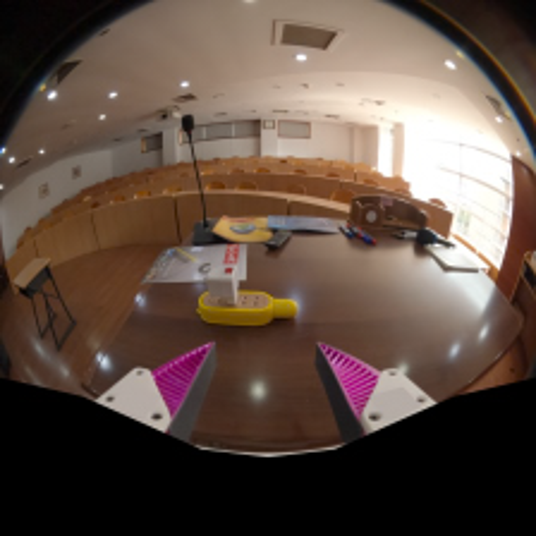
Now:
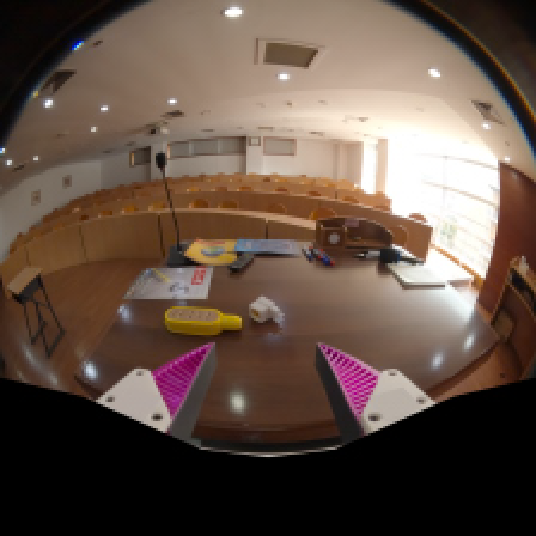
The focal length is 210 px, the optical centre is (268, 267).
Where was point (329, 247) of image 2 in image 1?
[366, 226]
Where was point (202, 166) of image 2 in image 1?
[216, 149]
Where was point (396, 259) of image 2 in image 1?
[432, 241]
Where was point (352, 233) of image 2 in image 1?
[387, 212]
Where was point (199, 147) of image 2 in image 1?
[213, 130]
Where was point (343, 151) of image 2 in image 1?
[358, 135]
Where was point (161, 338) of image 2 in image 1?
[194, 330]
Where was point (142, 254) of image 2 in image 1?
[157, 239]
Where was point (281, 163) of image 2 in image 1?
[296, 146]
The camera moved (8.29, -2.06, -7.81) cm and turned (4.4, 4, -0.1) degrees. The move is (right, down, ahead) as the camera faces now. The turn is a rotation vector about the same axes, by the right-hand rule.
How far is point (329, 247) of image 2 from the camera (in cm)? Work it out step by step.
In image 1: (366, 226)
Lens distortion: too large to triangulate
Estimated depth ≈ 93.7 cm
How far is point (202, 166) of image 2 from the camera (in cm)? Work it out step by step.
In image 1: (216, 149)
Lens distortion: too large to triangulate
Estimated depth ≈ 651.6 cm
